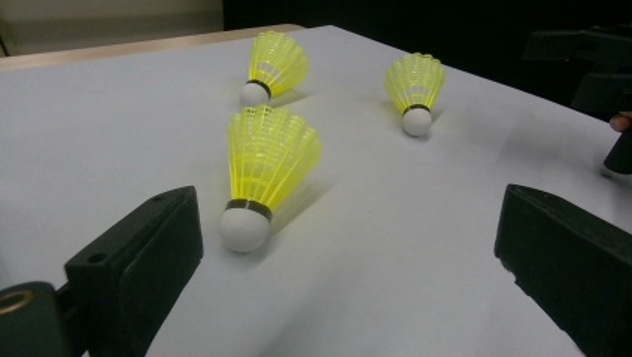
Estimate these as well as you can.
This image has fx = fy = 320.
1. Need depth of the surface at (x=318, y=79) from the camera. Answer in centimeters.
40 centimeters
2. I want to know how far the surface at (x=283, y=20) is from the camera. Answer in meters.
1.21 meters
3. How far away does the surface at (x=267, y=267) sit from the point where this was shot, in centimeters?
18 centimeters
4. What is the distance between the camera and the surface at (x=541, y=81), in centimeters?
61 centimeters
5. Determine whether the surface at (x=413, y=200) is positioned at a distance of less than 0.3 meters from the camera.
Yes
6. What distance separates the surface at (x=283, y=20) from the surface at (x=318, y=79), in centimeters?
95 centimeters
